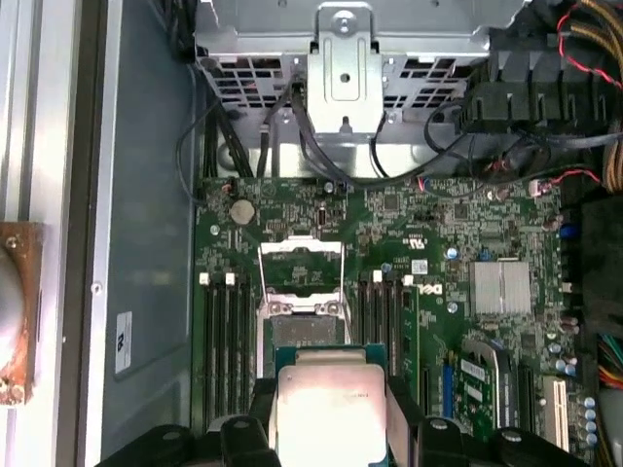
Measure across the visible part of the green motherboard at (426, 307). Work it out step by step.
Physical size ≈ 30.1 cm
Edge pixels: (193, 304), (561, 310)
Apparent size = sqrt((561 - 193)^2 + (310 - 304)^2) = 368 px
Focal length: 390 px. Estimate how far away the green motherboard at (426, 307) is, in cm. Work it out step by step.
Depth = focal length * physical size / apparent size = 390 * 30.1 / 368 = 31.9 cm
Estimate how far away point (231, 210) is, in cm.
31.6
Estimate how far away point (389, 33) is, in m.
0.250
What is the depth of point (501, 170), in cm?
31.6
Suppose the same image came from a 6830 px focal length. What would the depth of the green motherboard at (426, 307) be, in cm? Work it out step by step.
Depth = focal length * physical size / apparent size = 6830 * 30.1 / 368 = 558.6 cm
